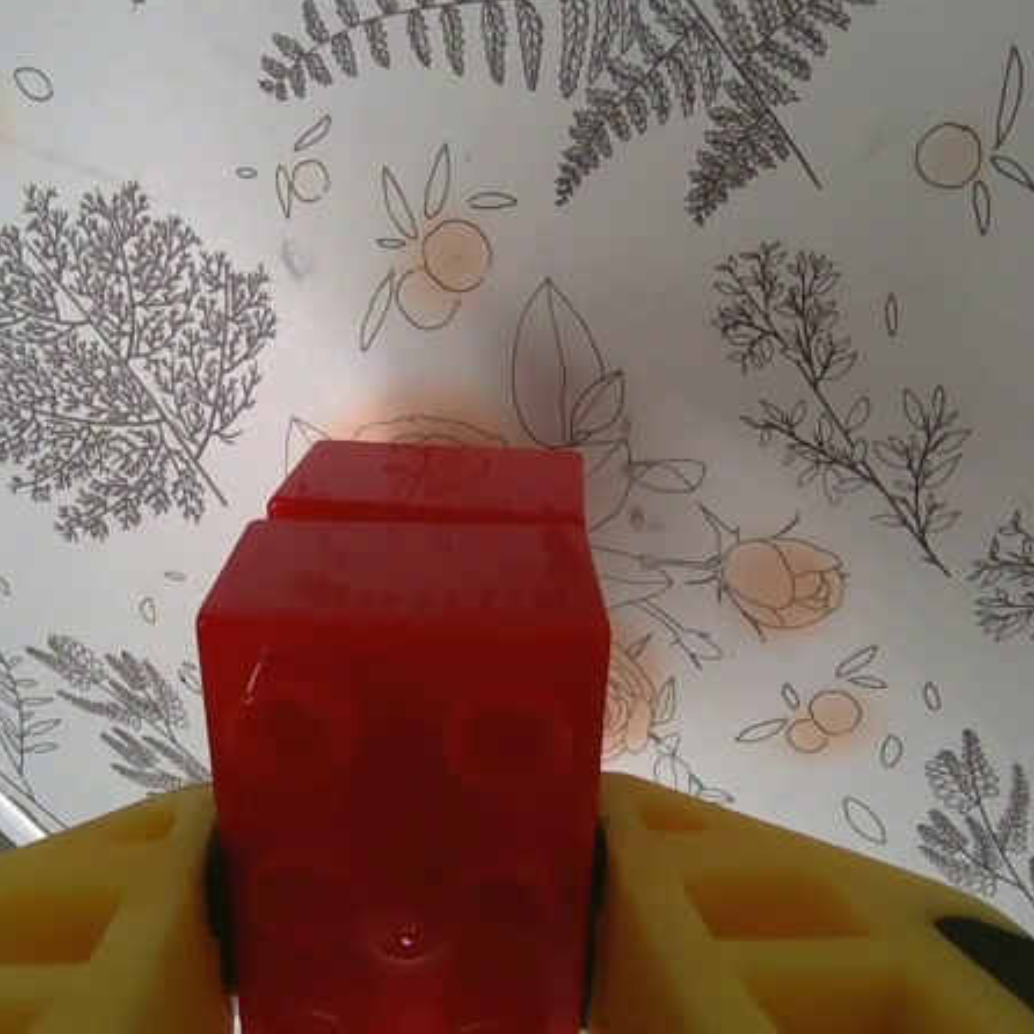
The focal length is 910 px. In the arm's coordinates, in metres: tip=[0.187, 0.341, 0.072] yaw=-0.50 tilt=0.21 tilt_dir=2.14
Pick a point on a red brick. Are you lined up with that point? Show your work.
Red brick: pixel (404, 710)
Where the gripper would land: (405, 821)
Gap right in the image ≈ 0.002 m
Gap up in the image ≈ 0.023 m
Image right, in the arm's axes = (cos(yaw), sin(yaw)) = (cos(-0.50), sin(-0.50)) = (0.878, -0.479)
Image up, in the arm's axes = (-sin(yaw), cos(yaw)) = (0.479, 0.878)
Move = gap right × image right + gap up × image up = 0.002 × (0.878, -0.479) + 0.023 × (0.479, 0.878) = (0.013, 0.019) m
Goal = tip + move = (0.187, 0.341) + (0.013, 0.019) = (0.200, 0.360) m
Length of the move = √(0.013² + 0.019²) = 0.023 m
Lined up (within 0.02 m)? 0.023 ≥ 0.02, so no
